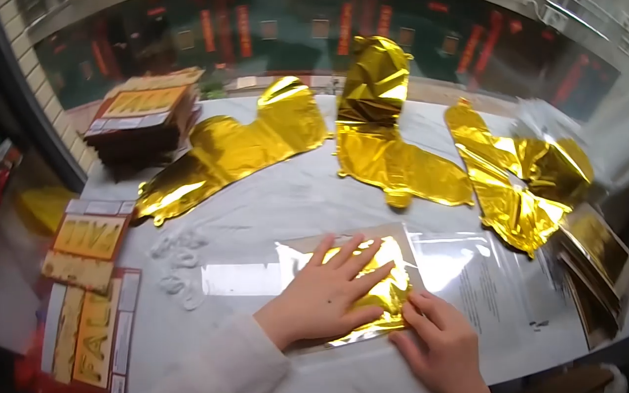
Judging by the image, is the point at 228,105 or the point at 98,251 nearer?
the point at 98,251

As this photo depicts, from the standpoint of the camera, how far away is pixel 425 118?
63.0 centimetres

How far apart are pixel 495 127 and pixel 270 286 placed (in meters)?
0.680

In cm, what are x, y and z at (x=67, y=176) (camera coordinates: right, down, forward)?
(-79.5, -10.8, 74.6)

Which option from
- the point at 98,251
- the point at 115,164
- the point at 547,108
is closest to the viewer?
the point at 98,251

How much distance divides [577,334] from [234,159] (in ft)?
2.281

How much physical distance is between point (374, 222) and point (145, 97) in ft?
1.571

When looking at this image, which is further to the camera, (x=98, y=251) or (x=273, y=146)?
(x=273, y=146)

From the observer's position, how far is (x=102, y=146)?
0.490m

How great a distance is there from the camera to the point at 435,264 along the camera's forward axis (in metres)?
0.421

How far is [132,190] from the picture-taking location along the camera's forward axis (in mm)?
493

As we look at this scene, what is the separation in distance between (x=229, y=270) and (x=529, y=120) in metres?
0.678

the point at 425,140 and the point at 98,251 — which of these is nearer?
the point at 98,251

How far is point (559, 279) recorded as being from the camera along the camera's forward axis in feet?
1.328

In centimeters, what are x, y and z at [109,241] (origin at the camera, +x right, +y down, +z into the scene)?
(-33.9, 5.8, 41.5)

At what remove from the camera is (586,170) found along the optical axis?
0.455m

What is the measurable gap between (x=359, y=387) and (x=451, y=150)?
0.469 m

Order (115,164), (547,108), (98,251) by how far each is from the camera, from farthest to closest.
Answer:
1. (547,108)
2. (115,164)
3. (98,251)

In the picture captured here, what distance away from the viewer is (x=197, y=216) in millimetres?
459

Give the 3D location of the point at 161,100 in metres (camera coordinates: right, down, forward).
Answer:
(-0.271, -0.181, 0.478)

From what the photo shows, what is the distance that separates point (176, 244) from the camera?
429mm

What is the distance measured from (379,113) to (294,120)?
170mm

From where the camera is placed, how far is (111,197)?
0.478 metres
